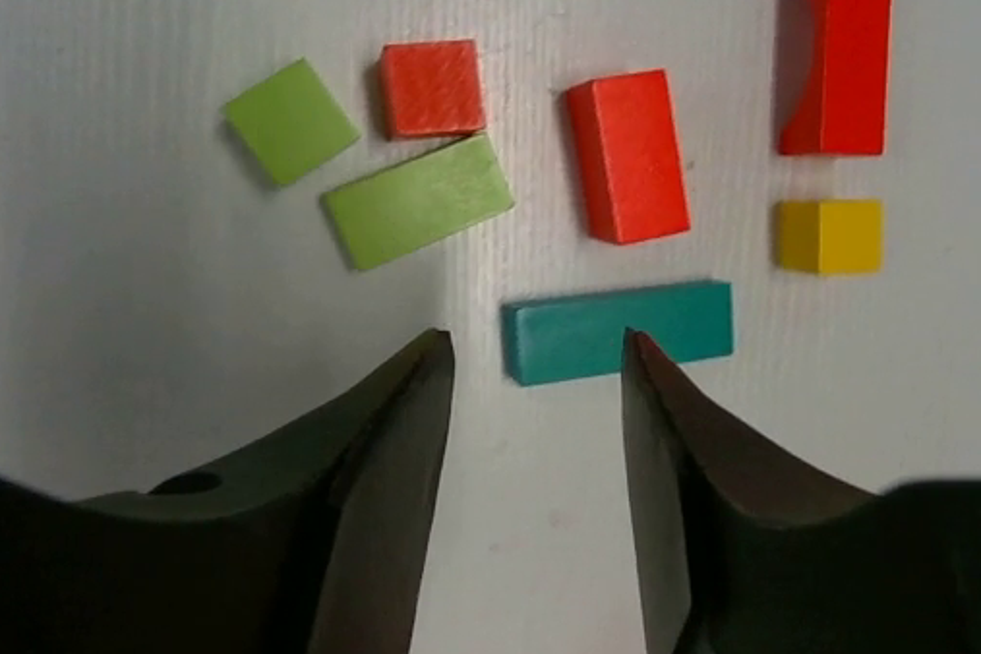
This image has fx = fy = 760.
The yellow block @ (831, 238) stays put; if you carried the red block @ (620, 113) there, would you move it right or left across the image? right
To place the yellow block @ (831, 238) at the teal bar @ (556, 339), which direction across the image would it travel, left or right? left
Which vertical direction in the frame gets the red block @ (620, 113) over to the yellow block @ (831, 238)? down
Would the fingertips move past the teal bar @ (556, 339) with the gripper advancing 10 cm? (Y/N) Y
